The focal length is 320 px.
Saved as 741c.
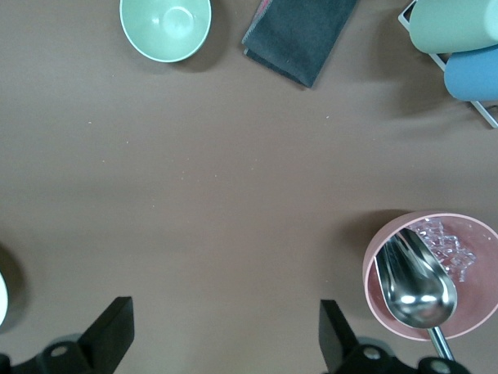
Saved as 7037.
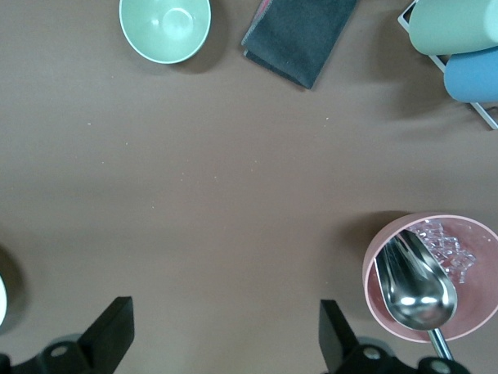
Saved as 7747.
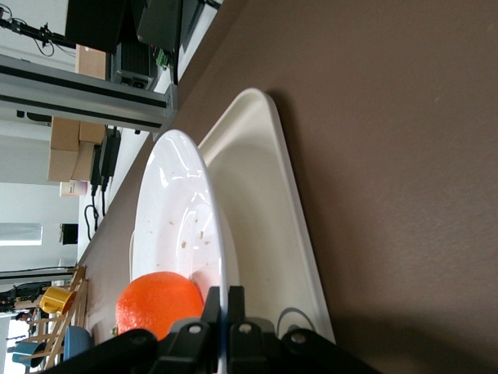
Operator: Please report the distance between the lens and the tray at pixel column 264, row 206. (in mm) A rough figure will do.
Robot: The range from the camera to the tray at pixel column 264, row 206 is 216 millimetres.
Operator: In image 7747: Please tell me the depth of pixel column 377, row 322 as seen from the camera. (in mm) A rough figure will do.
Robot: The distance from the camera to pixel column 377, row 322 is 140 millimetres.
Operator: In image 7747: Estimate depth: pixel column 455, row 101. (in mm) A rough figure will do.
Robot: Pixel column 455, row 101 lies at roughly 120 millimetres from the camera.
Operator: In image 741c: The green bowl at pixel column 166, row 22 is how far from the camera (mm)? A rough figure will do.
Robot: The green bowl at pixel column 166, row 22 lies at roughly 451 millimetres from the camera.
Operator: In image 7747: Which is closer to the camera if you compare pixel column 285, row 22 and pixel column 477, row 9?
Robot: Of pixel column 285, row 22 and pixel column 477, row 9, the lower depth value goes to pixel column 477, row 9.
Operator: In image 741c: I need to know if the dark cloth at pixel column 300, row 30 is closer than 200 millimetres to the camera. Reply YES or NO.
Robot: NO
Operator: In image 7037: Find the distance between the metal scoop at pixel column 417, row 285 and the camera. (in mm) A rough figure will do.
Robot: The metal scoop at pixel column 417, row 285 lies at roughly 453 millimetres from the camera.
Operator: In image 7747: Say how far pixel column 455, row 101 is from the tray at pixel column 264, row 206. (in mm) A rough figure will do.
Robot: The Euclidean distance from pixel column 455, row 101 to the tray at pixel column 264, row 206 measures 127 millimetres.
